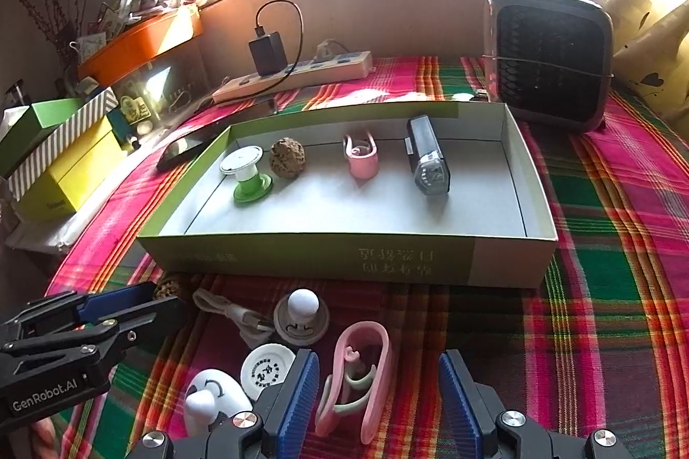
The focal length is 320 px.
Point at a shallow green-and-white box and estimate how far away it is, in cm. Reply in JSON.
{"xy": [324, 222], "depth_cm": 19.7}
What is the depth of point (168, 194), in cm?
19.1
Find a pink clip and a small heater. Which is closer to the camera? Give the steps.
Pink clip: pixel (373, 387), depth ≈ 11.4 cm
Small heater: pixel (547, 39), depth ≈ 17.9 cm
Compare the depths: 11.4 < 17.9
Answer: pink clip
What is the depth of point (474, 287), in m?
0.154
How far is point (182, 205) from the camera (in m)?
0.207
